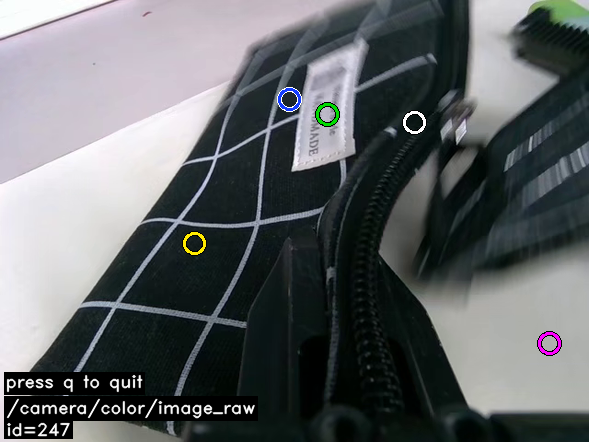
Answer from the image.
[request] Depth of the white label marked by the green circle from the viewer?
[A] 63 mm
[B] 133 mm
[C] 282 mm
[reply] [B] 133 mm
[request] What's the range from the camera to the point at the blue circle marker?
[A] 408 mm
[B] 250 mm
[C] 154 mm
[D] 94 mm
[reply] [C] 154 mm
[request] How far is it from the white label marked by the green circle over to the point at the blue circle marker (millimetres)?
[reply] 28 mm
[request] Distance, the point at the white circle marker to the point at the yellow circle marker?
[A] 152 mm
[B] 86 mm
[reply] [B] 86 mm
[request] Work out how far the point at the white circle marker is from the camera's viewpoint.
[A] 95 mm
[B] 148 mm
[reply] [A] 95 mm
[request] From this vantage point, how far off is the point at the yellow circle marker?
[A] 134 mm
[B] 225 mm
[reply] [A] 134 mm
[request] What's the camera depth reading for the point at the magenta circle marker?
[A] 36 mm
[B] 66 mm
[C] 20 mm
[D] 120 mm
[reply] [D] 120 mm
